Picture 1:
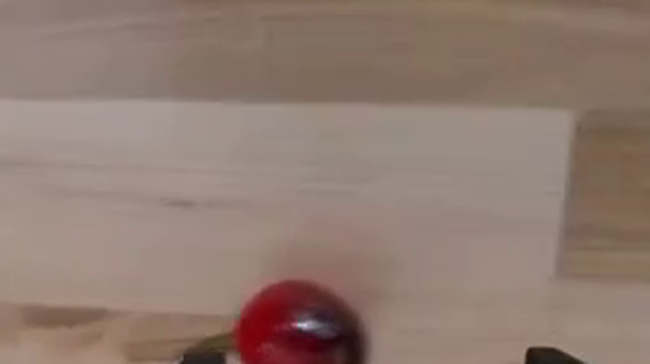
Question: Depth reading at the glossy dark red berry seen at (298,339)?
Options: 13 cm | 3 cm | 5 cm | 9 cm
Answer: 13 cm

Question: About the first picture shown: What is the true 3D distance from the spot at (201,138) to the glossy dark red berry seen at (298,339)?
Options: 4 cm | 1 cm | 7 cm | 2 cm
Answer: 4 cm

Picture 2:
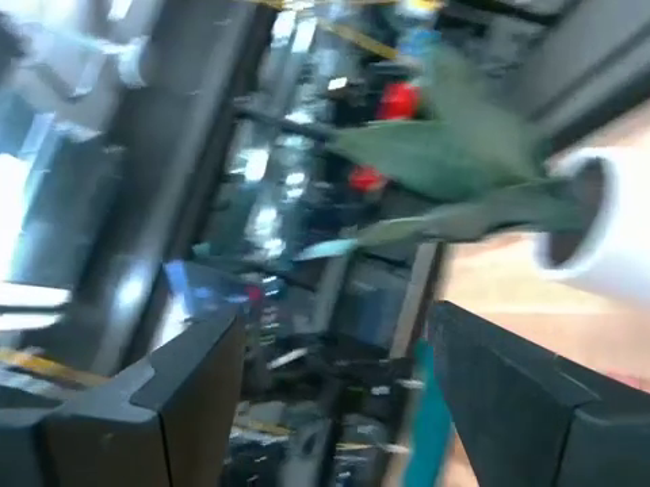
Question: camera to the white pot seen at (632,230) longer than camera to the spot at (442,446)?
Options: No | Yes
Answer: No

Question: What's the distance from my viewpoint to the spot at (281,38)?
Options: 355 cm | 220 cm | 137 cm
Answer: 355 cm

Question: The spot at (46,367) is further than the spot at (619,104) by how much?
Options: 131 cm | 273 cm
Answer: 273 cm

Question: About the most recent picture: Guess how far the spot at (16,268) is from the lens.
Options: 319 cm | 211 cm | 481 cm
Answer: 319 cm

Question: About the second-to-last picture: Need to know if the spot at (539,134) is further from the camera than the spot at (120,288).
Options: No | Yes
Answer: No

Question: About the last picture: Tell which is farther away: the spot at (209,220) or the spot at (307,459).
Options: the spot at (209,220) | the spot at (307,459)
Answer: the spot at (209,220)

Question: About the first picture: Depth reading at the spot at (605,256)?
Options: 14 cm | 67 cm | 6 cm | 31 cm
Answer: 14 cm

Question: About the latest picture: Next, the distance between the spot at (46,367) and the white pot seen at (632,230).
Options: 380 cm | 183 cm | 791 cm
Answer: 380 cm

